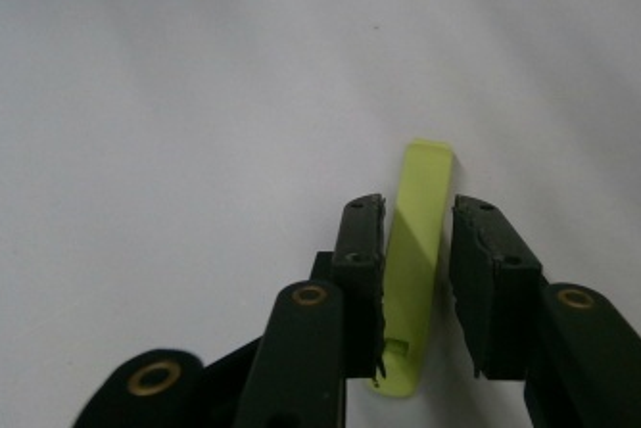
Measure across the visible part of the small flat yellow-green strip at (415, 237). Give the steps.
Physical size ≈ 5.8 cm
Opposite edges: (392, 396), (430, 142)
Apparent size = √((430 - 392)² + (396 - 142)²) = 257 px
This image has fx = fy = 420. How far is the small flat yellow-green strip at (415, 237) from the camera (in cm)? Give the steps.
Distance from the camera = focal length × physical size / apparent size = 420 × 5.8 / 257 = 9.5 cm
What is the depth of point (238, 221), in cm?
12.1
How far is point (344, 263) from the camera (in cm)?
7.1
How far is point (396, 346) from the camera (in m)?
0.09
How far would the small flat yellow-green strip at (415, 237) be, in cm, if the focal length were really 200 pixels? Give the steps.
Distance from the camera = focal length × physical size / apparent size = 200 × 5.8 / 257 = 4.5 cm
